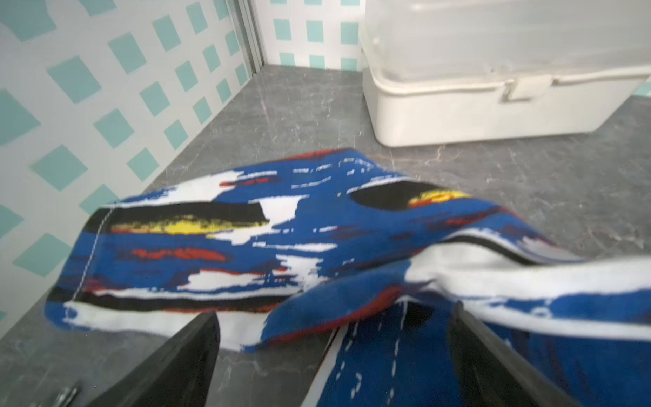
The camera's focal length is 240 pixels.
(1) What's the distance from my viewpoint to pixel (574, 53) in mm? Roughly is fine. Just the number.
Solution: 204
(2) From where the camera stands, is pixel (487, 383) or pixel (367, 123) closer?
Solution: pixel (487, 383)
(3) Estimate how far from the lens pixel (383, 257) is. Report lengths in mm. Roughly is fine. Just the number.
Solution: 181
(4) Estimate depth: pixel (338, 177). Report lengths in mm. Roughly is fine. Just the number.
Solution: 231
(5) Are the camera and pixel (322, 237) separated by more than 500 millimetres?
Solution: No.
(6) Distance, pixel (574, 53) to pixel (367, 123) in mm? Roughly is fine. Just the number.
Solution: 200
